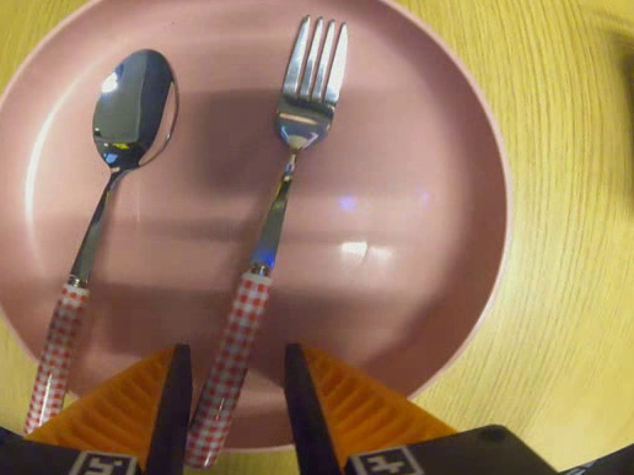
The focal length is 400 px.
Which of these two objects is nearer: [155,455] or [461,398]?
[155,455]

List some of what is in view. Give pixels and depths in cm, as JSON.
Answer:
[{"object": "fork", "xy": [285, 157], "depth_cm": 14.6}, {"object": "spoon", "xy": [114, 169], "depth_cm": 14.4}, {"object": "pink plate", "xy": [413, 145], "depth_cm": 14.1}]

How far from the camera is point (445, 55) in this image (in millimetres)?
121

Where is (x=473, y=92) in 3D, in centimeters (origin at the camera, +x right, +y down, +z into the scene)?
(5.6, -5.4, 12.3)

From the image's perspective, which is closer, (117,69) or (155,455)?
(155,455)

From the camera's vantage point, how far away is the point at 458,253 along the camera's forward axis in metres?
0.139

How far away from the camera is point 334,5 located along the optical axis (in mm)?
129

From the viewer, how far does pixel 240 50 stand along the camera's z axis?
0.142 m

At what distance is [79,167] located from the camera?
146 millimetres

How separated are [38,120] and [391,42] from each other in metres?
0.150

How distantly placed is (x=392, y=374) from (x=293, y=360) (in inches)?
1.49

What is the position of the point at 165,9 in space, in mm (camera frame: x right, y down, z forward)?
(-58, -107, 130)

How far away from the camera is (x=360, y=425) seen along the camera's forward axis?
99 millimetres

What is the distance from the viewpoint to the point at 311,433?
0.317ft

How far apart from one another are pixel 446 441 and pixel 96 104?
0.592 ft

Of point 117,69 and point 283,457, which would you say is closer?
point 117,69

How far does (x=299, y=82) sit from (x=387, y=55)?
0.036 metres

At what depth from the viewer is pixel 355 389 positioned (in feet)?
0.390
